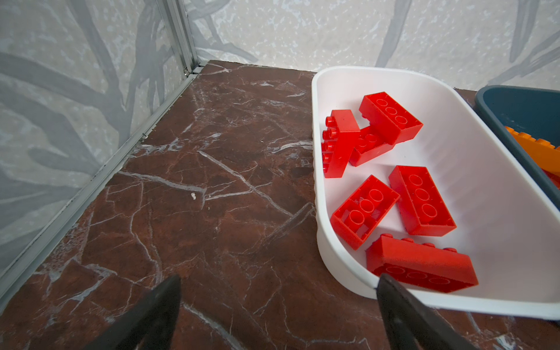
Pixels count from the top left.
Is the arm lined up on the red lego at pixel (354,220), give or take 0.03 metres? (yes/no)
No.
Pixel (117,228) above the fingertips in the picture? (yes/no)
Yes.
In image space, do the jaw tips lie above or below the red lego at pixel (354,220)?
Below.
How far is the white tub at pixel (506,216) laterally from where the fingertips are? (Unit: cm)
Right: 18.4 centimetres.
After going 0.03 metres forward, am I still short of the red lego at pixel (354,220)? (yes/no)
Yes.
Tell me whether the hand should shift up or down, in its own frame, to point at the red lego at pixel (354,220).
Down.
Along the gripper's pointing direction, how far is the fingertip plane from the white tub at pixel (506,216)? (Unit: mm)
63 millimetres.
